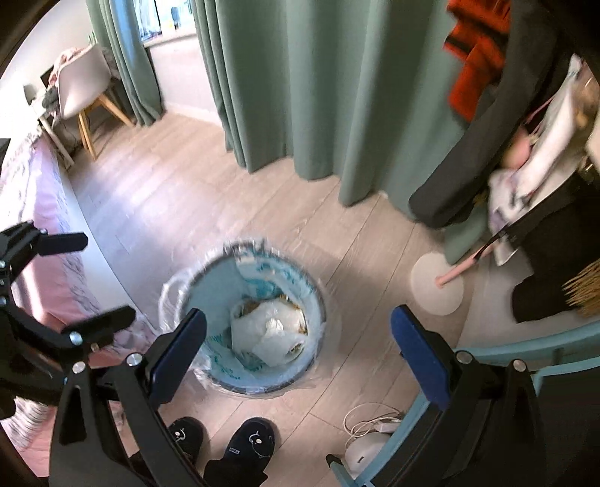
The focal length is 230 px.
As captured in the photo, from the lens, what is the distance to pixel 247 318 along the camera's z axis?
0.518m

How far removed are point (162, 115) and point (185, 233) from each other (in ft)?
3.740

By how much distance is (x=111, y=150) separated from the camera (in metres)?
1.083

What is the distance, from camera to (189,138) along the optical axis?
3.373 feet

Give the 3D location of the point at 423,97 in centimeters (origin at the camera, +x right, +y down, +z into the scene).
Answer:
(31.3, -37.6, 41.3)

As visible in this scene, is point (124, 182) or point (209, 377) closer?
point (209, 377)

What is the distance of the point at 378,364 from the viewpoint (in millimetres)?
572

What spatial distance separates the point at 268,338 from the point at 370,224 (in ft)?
1.688

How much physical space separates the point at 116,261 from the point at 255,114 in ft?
2.539

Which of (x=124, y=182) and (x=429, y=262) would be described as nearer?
(x=429, y=262)

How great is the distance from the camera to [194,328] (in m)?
0.094

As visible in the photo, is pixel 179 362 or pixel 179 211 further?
pixel 179 211

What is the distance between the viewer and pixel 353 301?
657mm

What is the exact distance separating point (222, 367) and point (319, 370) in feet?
0.543

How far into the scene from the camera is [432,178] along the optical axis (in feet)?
1.317

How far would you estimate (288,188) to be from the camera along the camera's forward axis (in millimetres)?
842

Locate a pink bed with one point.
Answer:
(41,209)

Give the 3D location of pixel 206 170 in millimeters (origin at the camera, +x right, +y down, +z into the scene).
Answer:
(-396, -339, 901)
